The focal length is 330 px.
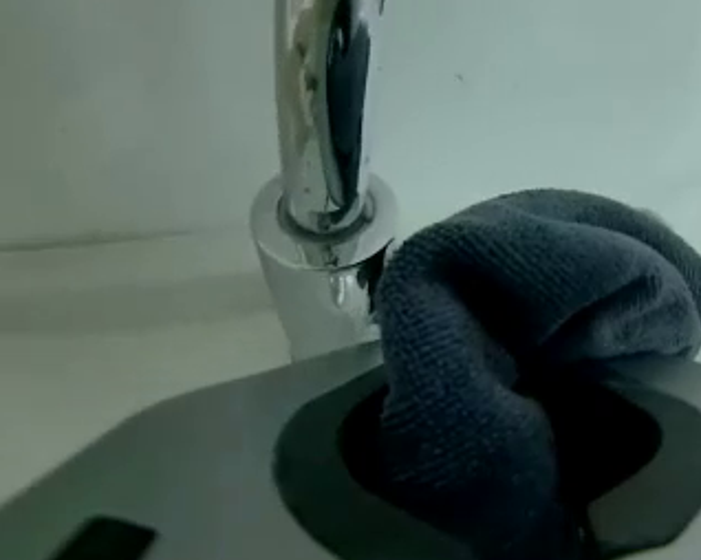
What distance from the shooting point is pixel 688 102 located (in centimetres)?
15.0

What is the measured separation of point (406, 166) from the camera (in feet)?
0.56

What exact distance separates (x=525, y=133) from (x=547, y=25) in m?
0.07

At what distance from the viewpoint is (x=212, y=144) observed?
5.80 inches

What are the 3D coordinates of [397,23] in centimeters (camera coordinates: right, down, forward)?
(1.2, -10.2, 11.0)

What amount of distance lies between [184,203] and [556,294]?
17.0 centimetres

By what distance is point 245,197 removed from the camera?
17.5cm

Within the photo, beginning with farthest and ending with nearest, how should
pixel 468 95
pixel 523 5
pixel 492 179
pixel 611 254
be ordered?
pixel 492 179
pixel 468 95
pixel 523 5
pixel 611 254

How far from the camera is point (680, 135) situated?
0.18 m

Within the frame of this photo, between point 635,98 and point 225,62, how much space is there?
0.26 meters

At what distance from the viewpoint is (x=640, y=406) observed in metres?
0.06

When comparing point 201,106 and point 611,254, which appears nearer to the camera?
point 611,254

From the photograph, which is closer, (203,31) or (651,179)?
(203,31)

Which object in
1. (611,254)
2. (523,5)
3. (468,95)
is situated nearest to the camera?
(611,254)

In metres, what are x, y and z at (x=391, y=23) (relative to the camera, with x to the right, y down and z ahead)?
(0.009, -0.102, 0.110)

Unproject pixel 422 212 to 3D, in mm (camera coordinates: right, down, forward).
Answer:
(41, -39, 197)

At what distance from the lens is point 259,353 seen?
0.21 meters

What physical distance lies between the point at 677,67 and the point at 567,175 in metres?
0.13

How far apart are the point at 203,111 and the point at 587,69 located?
204 mm

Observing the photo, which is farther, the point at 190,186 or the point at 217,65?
the point at 190,186

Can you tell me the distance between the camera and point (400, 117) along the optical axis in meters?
0.15

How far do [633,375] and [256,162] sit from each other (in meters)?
0.17

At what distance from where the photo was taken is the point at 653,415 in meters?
0.05
